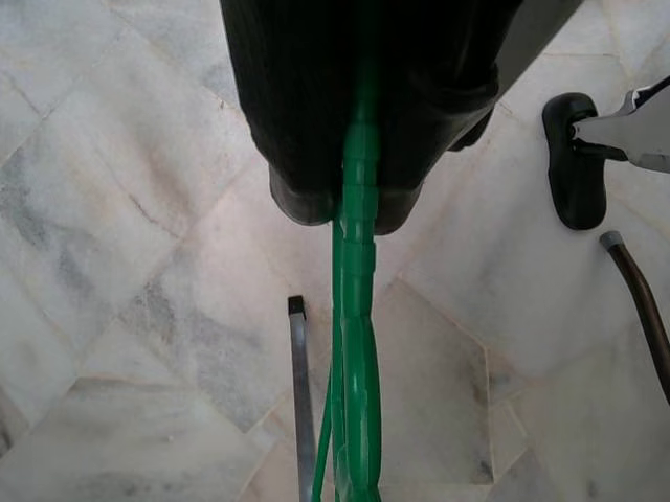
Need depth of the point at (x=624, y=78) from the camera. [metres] 0.564 m.
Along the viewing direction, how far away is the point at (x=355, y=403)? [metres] 0.065 m.
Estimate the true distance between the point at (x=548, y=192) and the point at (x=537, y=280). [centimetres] 12.4 cm.
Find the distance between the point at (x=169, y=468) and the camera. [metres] 0.622 m.
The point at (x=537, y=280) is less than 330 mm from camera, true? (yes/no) No.
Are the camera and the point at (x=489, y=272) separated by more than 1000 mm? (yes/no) No.
